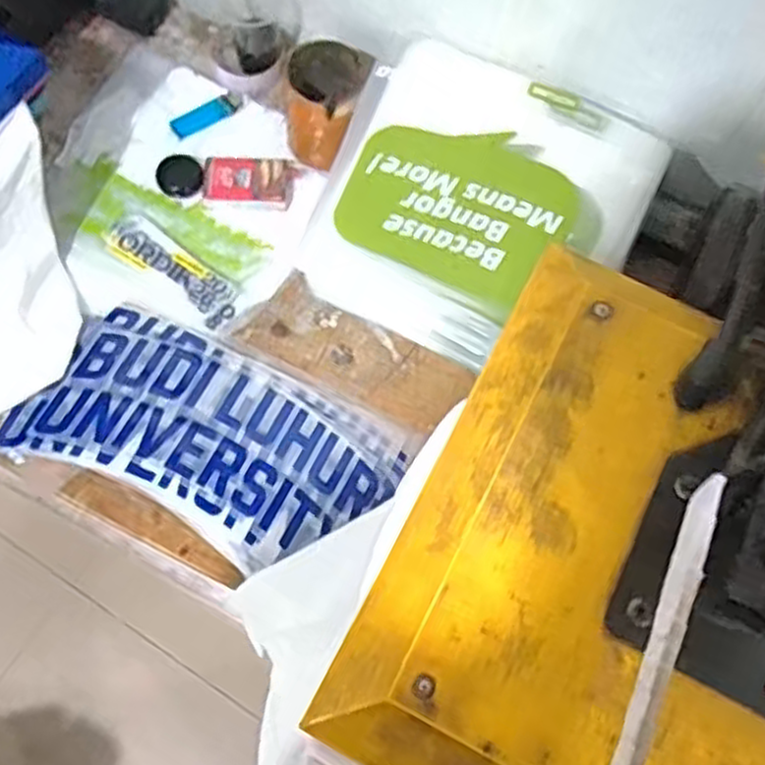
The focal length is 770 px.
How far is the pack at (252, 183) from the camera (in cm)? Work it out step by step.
Edges: (205, 165), (299, 174)
Real size ≈ 9.8 cm
Apparent size = √((299 − 205)² + (174 − 165)²) = 94 px
Distance from the camera = focal length × real size ÷ apparent size = 770 × 9.8 ÷ 94 = 80.3 cm
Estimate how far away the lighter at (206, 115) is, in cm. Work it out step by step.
Edges: (172, 132), (242, 97)
Real size ≈ 8.4 cm
Apparent size = √((242 − 172)² + (132 − 97)²) = 78 px
Distance from the camera = focal length × real size ÷ apparent size = 770 × 8.4 ÷ 78 = 82.9 cm
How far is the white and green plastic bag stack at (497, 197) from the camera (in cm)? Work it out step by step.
Edges: (349, 133), (624, 263)
Real size ≈ 29.2 cm
Apparent size = √((624 − 349)² + (263 − 133)²) = 304 px
Distance from the camera = focal length × real size ÷ apparent size = 770 × 29.2 ÷ 304 = 74.0 cm
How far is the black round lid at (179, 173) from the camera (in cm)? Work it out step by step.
Edges: (155, 176), (204, 176)
Real size ≈ 5.1 cm
Apparent size = 204 − 155 = 49 px
Distance from the camera = focal length × real size ÷ apparent size = 770 × 5.1 ÷ 49 = 80.1 cm
